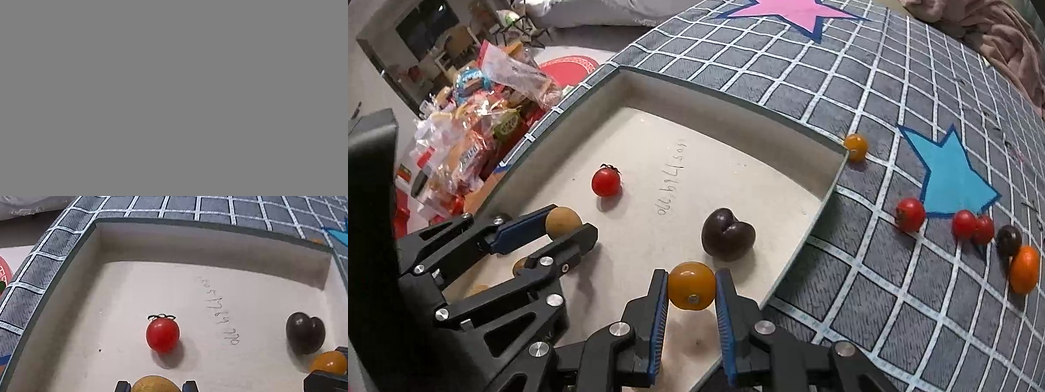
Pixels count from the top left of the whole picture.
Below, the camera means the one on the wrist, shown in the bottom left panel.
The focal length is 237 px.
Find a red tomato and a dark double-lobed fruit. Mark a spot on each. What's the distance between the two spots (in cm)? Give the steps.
Red tomato: pixel (162, 335), depth ≈ 13.5 cm
Dark double-lobed fruit: pixel (306, 332), depth ≈ 12.3 cm
Gap across the image ≈ 8.7 cm
Depth gap = 13.5 - 12.3 = 1.2 cm
Straight-line distance = √(gap across the image² + depth gap²) = √(8.7² + 1.2²) = 8.8 cm
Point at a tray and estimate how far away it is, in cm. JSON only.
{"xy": [212, 226], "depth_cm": 16.9}
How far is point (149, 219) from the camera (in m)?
0.178
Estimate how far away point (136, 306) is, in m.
0.169
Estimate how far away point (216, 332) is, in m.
0.152
